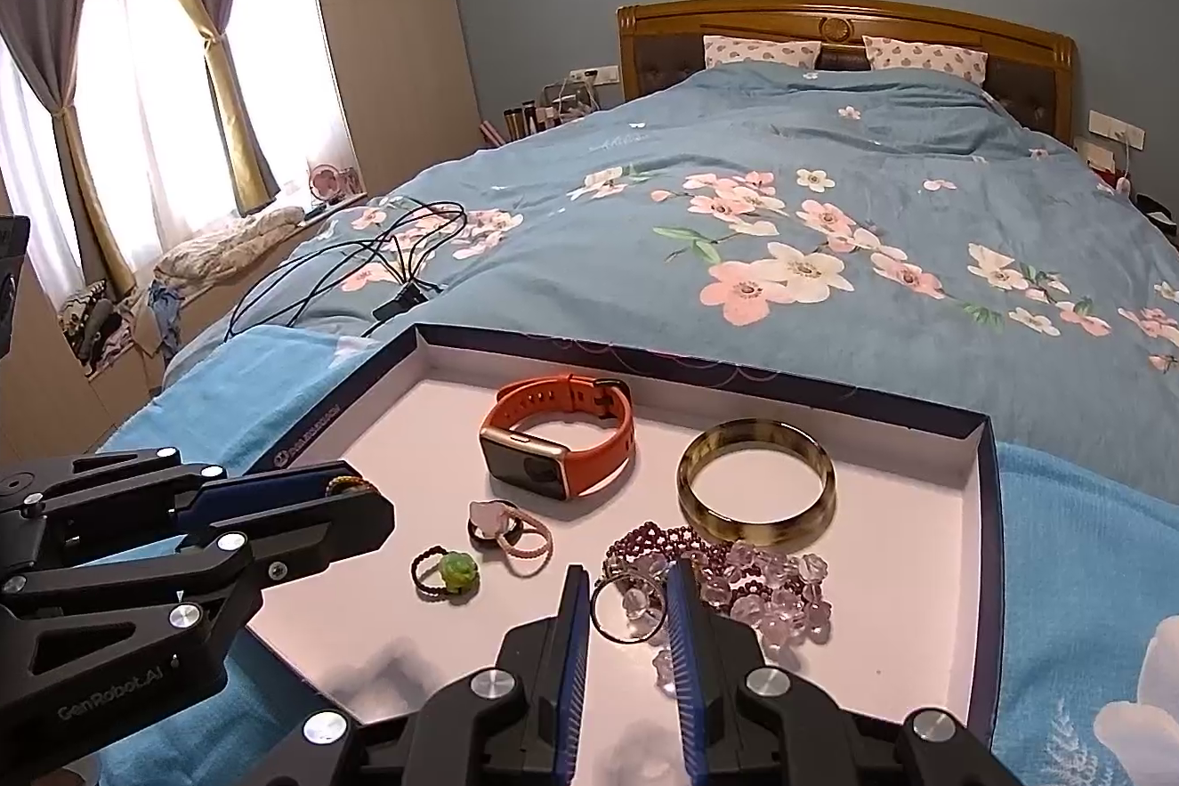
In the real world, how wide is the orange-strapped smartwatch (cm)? 6.3 centimeters
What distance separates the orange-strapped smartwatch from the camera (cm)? 21.2 centimeters
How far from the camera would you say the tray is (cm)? 18.0 centimeters
